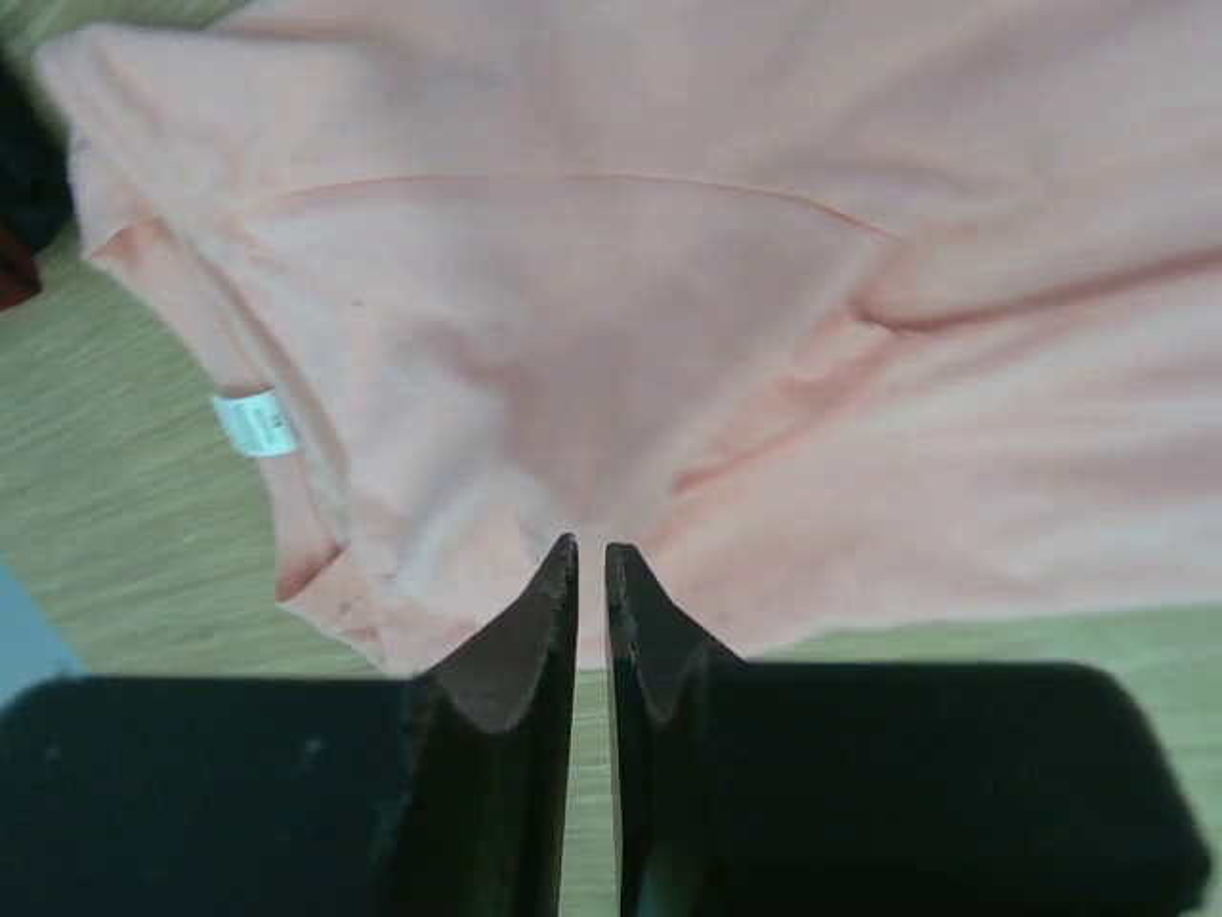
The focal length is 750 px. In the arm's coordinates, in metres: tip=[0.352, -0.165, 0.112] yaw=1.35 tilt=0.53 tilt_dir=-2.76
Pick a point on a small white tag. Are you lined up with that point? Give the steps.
Small white tag: at (256, 425)
Going straight down, the gripper lands at: (698, 392)
Gap right in the image ≈ -0.169 m
Gap up in the image ≈ -0.029 m
Image right, in the arm's axes = (cos(yaw), sin(yaw)) = (cos(1.35), sin(1.35)) = (0.219, 0.976)
Image up, in the arm's axes = (-sin(yaw), cos(yaw)) = (-0.976, 0.219)
Move = gap right × image right + gap up × image up = -0.169 × (0.219, 0.976) + (-0.029) × (-0.976, 0.219) = (-0.009, -0.171) m
Target = tip + move = (0.352, -0.165) + (-0.009, -0.171) = (0.343, -0.336) m
Distance to move = √((-0.009)² + (-0.171)²) = 0.171 m
Lined up (within 0.02 m)? 0.171 ≥ 0.02, so no
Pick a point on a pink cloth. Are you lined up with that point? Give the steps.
Pink cloth: at (821, 300)
Going straight down, the gripper lands at: (698, 392)
Gap right in the image ≈ 0.034 m
Gap up in the image ≈ 0.032 m
Image right, in the arm's axes = (cos(yaw), sin(yaw)) = (cos(1.35), sin(1.35)) = (0.219, 0.976)
Image up, in the arm's axes = (-sin(yaw), cos(yaw)) = (-0.976, 0.219)
Move = gap right × image right + gap up × image up = 0.034 × (0.219, 0.976) + 0.032 × (-0.976, 0.219) = (-0.024, 0.040) m
Target = tip + move = (0.352, -0.165) + (-0.024, 0.040) = (0.328, -0.125) m
Distance to move = √((-0.024)² + 0.040²) = 0.047 m
Lined up (within 0.02 m)? 0.047 ≥ 0.02, so no
